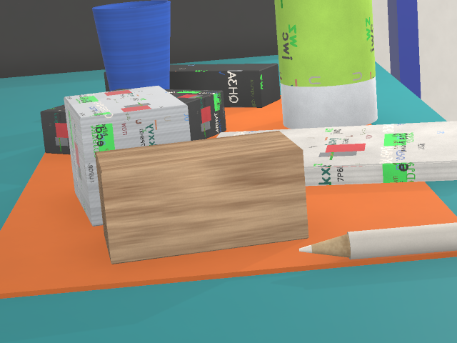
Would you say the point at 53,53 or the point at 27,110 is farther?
the point at 53,53

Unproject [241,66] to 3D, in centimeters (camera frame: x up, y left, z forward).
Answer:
(11.0, -1.4, 112.8)

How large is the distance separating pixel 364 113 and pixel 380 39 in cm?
304.5

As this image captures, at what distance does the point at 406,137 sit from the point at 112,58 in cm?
35.6

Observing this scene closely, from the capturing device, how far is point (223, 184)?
637 millimetres

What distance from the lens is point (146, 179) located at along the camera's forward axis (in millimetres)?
628

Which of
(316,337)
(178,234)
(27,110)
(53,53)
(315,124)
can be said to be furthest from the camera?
(53,53)

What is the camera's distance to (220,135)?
91.0 centimetres

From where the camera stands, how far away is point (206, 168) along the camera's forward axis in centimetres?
63.3

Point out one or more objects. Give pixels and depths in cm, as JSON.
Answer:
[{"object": "cup", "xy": [135, 43], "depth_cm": 106.3}]

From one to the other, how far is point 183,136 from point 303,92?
264 millimetres

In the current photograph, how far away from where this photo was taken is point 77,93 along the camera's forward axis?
4.307 feet

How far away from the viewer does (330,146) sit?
835 millimetres

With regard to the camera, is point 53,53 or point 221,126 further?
point 53,53

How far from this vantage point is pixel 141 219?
2.075ft

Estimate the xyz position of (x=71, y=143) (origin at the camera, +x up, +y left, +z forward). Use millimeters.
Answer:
(20, 115, 788)

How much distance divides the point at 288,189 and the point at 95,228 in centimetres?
14.5

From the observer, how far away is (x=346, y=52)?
3.112ft
